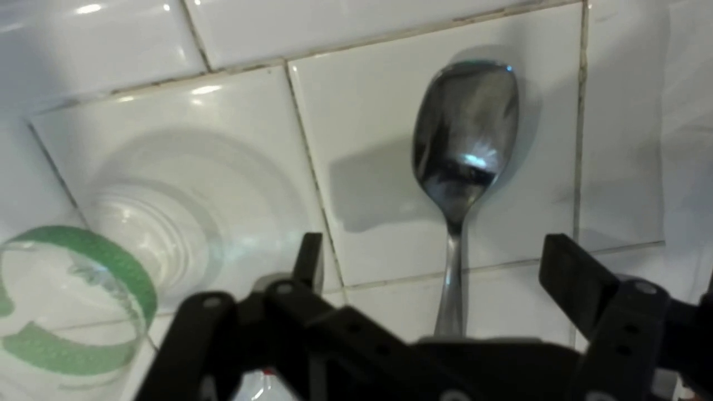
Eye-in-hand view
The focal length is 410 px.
Q1. Which has the larger distance to the camera, the surface at <571, 363> or the surface at <312, 139>? Reply in plain English.
A1. As for the surface at <571, 363> and the surface at <312, 139>, the farther away is the surface at <312, 139>.

Q2. What's the range from the camera to the surface at <65, 244>? Reply in plain English.
A2. The distance between the camera and the surface at <65, 244> comes out to 5.7 in.

Q3. If you measured from the camera, would the surface at <184, 209> or the surface at <575, 291> be closer? Reply in plain English.
A3. Between the surface at <184, 209> and the surface at <575, 291>, the one that comes first in depth is the surface at <575, 291>.

Q4. What is the distance between the camera and the surface at <270, 34>? Reply in plain English.
A4. The distance between the lens and the surface at <270, 34> is 5.9 in.

Q5. distance from camera to the surface at <99, 221>? Reply in plain English.
A5. Measured from the camera, the surface at <99, 221> is 7.5 in away.

